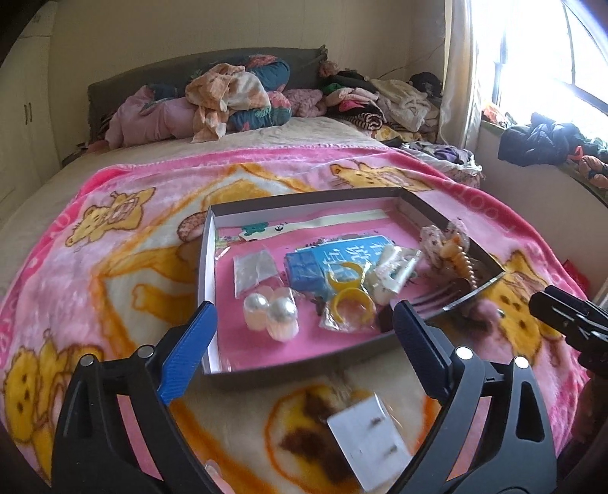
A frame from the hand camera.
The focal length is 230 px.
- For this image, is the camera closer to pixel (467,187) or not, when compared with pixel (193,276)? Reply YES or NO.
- NO
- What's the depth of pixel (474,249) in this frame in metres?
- 0.230 m
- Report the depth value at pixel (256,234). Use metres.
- 0.298 m
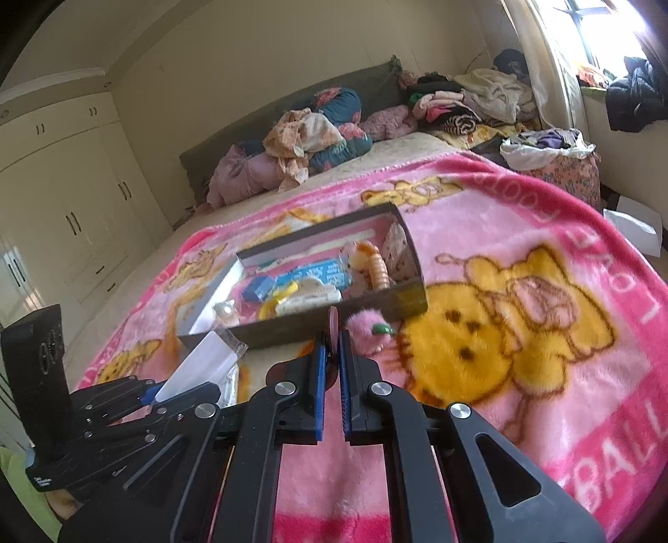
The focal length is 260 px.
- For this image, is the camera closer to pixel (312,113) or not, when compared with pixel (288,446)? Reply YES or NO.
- NO
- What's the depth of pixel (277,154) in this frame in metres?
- 1.185 m
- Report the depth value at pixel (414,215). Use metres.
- 0.402 m
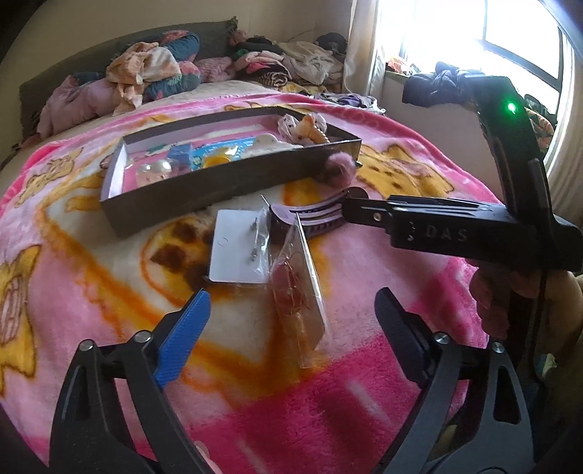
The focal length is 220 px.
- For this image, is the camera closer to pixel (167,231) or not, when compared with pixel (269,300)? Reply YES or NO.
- NO
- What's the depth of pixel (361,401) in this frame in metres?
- 0.094 m
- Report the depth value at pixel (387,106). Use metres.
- 1.504 m
